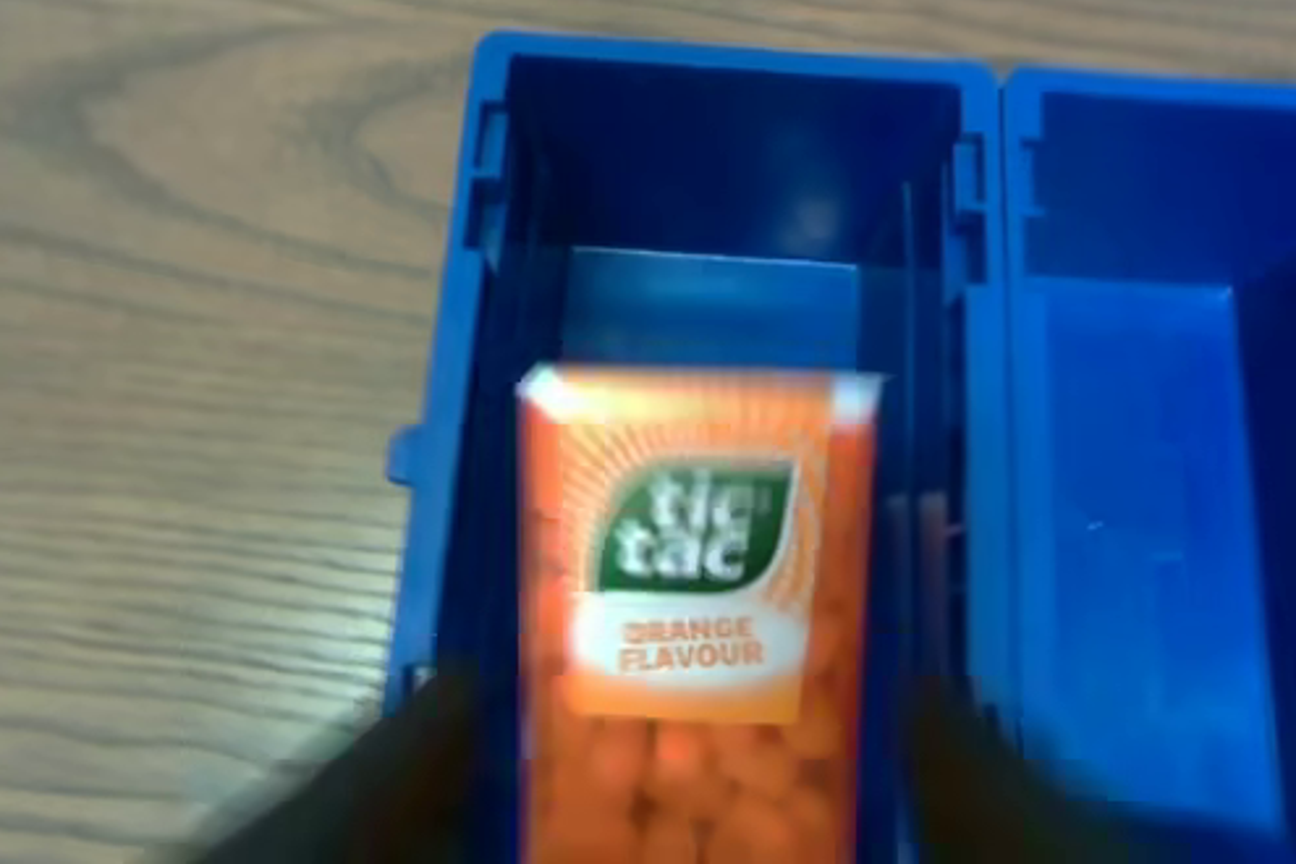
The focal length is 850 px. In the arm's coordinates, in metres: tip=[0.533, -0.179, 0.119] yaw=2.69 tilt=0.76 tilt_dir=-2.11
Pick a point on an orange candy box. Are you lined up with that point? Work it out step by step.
Orange candy box: pixel (689, 616)
Where the gripper would land if it went straight down: (672, 709)
Gap right in the picture ≈ 0.002 m
Gap up in the picture ≈ 0.010 m
Picture right, in the arm's axes = (cos(yaw), sin(yaw)) = (cos(2.69), sin(2.69)) = (-0.900, 0.436)
Picture up, in the arm's axes = (-sin(yaw), cos(yaw)) = (-0.436, -0.900)
Move = gap right × picture right + gap up × picture up = 0.002 × (-0.900, 0.436) + 0.010 × (-0.436, -0.900) = (-0.006, -0.008) m
Target = tip + move = (0.533, -0.179) + (-0.006, -0.008) = (0.527, -0.187) m
Length of the move = √((-0.006)² + (-0.008)²) = 0.010 m
Lined up (within 0.02 m)? 0.010 < 0.02, so yes
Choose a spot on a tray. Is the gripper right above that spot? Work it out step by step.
Tray: pixel (983, 315)
Where the gripper would land if it went straight down: (672, 709)
Gap right in the picture ≈ 0.054 m
Gap up in the picture ≈ 0.064 m
Picture right, in the arm's axes = (cos(yaw), sin(yaw)) = (cos(2.69), sin(2.69)) = (-0.900, 0.436)
Picture up, in the arm's axes = (-sin(yaw), cos(yaw)) = (-0.436, -0.900)
Move = gap right × picture right + gap up × picture up = 0.054 × (-0.900, 0.436) + 0.064 × (-0.436, -0.900) = (-0.077, -0.034) m
Target = tip + move = (0.533, -0.179) + (-0.077, -0.034) = (0.456, -0.213) m
Length of the move = √((-0.077)² + (-0.034)²) = 0.084 m
Lined up (within 0.02 m)? 0.084 ≥ 0.02, so no
